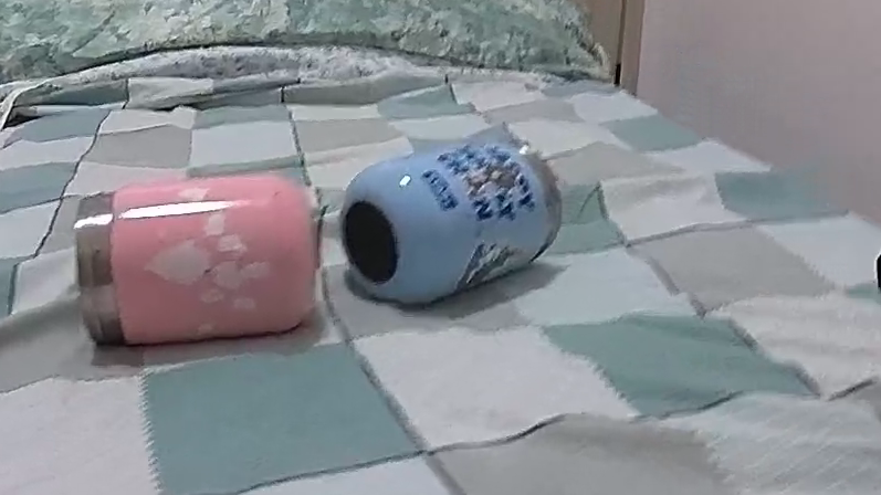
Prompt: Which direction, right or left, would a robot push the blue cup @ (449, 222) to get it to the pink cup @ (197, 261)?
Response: left

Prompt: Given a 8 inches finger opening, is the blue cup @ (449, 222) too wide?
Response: No.

